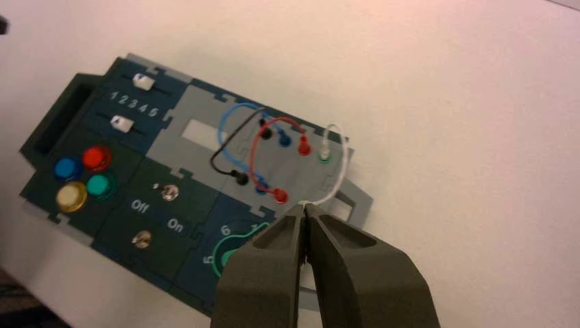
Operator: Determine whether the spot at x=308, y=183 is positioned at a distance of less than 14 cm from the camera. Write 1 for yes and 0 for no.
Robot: 0
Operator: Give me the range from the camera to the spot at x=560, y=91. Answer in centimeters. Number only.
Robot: 39.2
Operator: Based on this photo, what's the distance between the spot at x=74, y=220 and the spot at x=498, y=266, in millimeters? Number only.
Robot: 478
